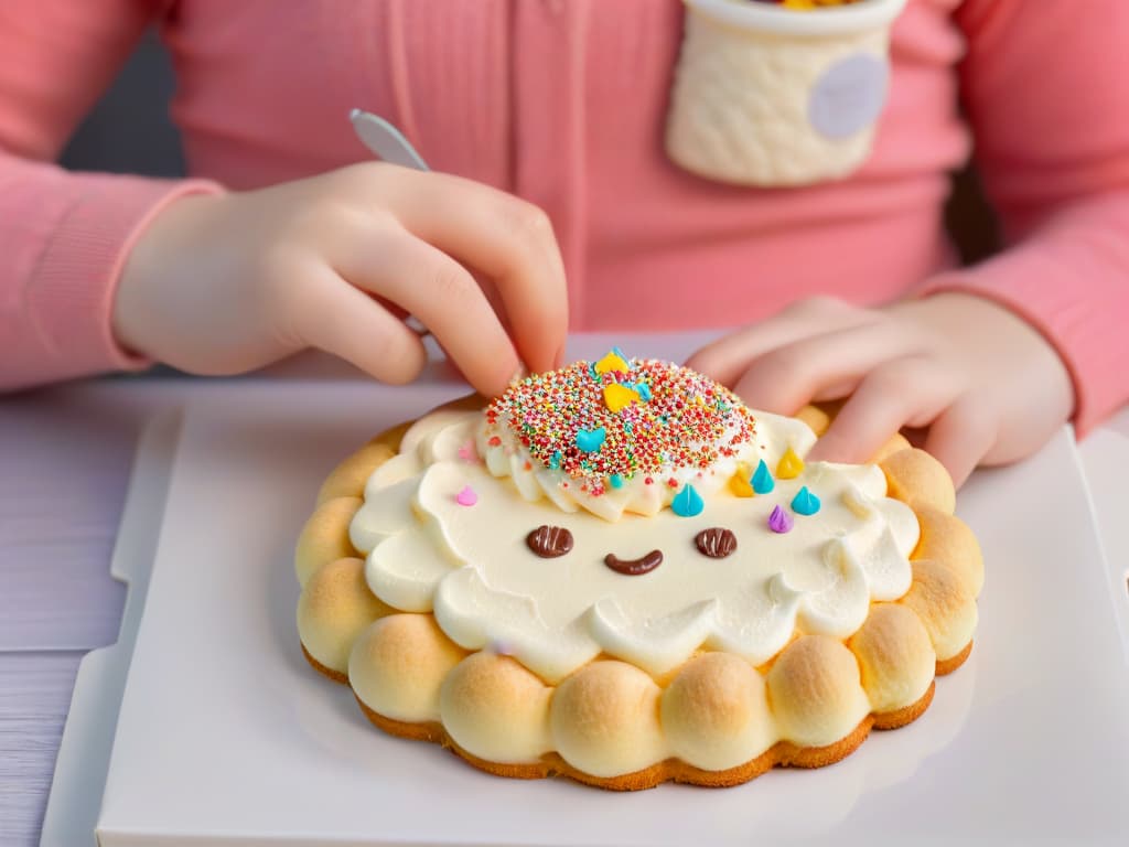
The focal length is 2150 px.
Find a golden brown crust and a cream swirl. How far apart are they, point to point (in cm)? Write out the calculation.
Golden brown crust: pixel (686, 690), depth ≈ 54.9 cm
Cream swirl: pixel (630, 524), depth ≈ 59.5 cm
Gap across the image ≈ 4.2 cm
Depth gap = 59.5 - 54.9 = 4.6 cm
Straight-line distance = √(gap across the image² + depth gap²) = √(4.2² + 4.6²) = 6.2 cm
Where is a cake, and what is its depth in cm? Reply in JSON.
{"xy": [633, 580], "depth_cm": 57.4}
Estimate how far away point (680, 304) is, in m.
0.793
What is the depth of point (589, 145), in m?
0.744
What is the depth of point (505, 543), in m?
0.590
